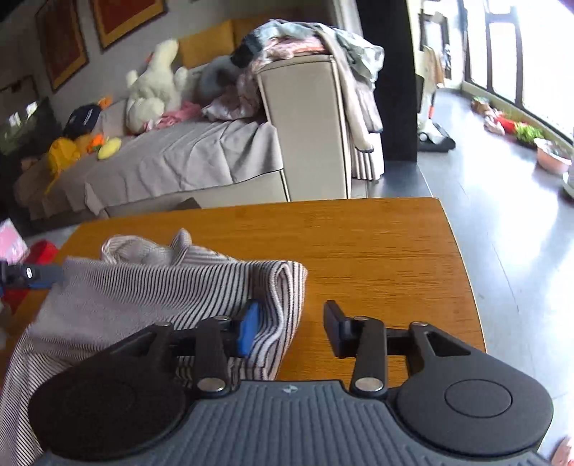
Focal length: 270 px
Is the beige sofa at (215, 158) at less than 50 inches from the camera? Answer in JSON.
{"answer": true}
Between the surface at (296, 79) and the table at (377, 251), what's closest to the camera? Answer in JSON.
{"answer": "table at (377, 251)"}
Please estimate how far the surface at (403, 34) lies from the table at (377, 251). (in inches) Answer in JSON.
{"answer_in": 49.4}
